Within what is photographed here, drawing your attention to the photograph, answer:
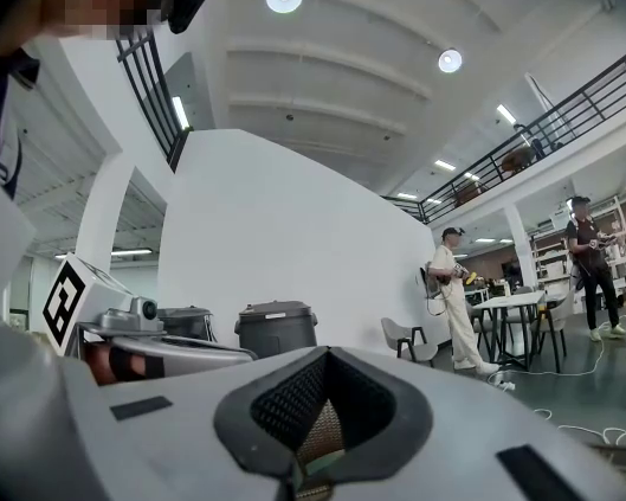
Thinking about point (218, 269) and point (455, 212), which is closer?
point (218, 269)

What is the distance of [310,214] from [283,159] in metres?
0.90

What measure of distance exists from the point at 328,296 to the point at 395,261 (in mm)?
1118

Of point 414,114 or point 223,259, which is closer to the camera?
point 223,259

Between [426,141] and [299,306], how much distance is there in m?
6.03

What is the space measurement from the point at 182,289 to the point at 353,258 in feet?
6.33

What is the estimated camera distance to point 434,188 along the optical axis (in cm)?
686.6

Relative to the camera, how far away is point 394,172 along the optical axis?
6008mm

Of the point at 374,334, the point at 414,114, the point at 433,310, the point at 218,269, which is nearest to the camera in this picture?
the point at 218,269

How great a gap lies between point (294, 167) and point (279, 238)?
1.03 meters

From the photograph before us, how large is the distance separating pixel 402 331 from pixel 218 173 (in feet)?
9.18

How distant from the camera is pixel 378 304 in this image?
6.881ft

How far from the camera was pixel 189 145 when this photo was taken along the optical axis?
2.06 metres

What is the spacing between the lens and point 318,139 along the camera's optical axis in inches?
205.42

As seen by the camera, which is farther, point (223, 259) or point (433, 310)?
point (433, 310)

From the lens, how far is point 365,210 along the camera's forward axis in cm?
240.7

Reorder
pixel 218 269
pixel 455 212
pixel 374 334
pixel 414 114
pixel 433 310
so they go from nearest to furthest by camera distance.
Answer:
1. pixel 218 269
2. pixel 374 334
3. pixel 433 310
4. pixel 455 212
5. pixel 414 114

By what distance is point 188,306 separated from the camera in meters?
1.57

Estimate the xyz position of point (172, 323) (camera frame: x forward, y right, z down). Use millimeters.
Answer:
(933, -896, 449)

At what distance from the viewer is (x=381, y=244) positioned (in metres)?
2.34

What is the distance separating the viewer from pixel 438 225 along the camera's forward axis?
415.9 centimetres

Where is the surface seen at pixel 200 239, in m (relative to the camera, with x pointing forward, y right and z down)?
(1.782, -1.210, -0.120)

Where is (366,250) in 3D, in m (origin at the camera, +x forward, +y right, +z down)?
(2.246, 0.689, -0.001)
